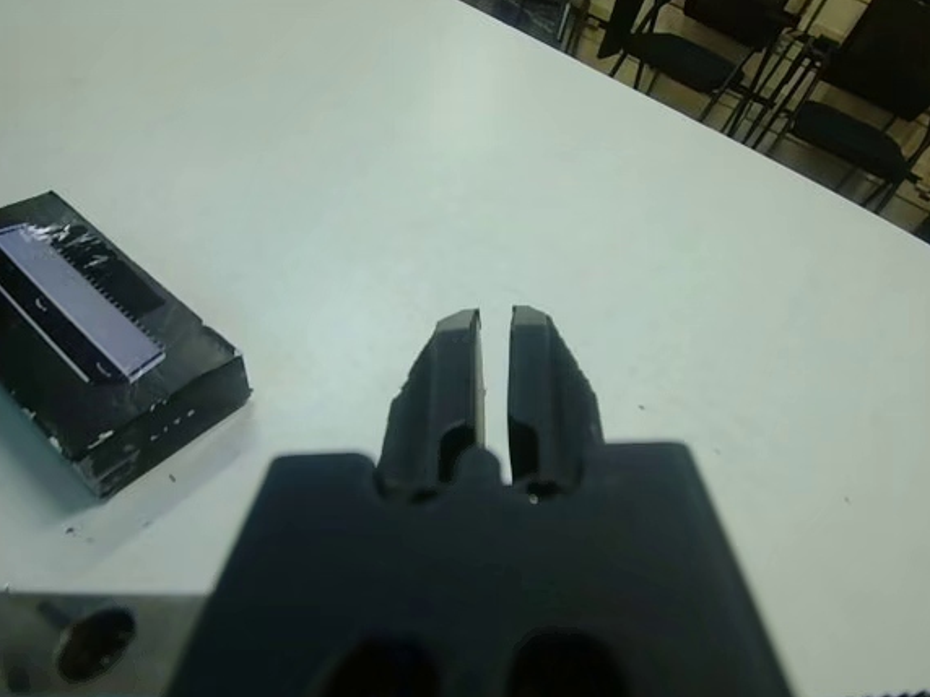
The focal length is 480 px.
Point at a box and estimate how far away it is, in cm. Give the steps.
Position in the image: (112, 367)
Endpoints: (17, 402), (142, 269)
Size in pixels = √((142 - 17)² + (402 - 269)²) = 183 px
True size ≈ 6.0 cm
Distance = focal length · true size / size in pixels = 480 · 6.0 / 183 = 15.7 cm
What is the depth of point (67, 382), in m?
0.146
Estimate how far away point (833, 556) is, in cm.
20.1
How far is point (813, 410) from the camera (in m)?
0.259
